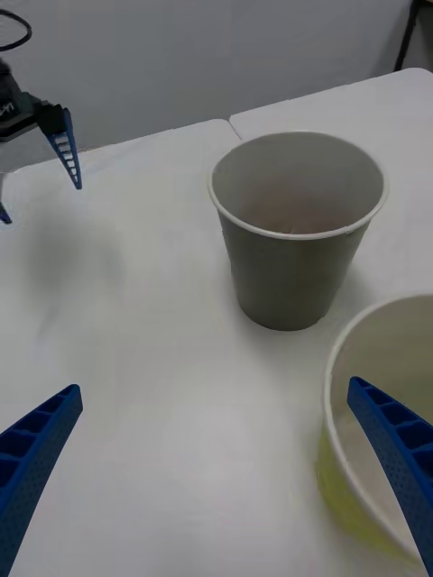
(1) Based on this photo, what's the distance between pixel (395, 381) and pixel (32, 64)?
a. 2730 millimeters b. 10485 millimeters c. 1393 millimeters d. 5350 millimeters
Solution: c.
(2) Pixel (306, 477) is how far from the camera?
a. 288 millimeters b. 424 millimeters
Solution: b.
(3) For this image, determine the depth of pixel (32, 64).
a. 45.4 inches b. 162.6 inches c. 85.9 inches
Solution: a.
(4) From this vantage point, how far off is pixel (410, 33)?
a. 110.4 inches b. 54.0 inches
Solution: b.
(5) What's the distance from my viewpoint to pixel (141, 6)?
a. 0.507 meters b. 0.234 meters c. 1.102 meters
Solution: c.
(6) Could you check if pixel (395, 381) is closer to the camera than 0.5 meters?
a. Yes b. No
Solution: a.
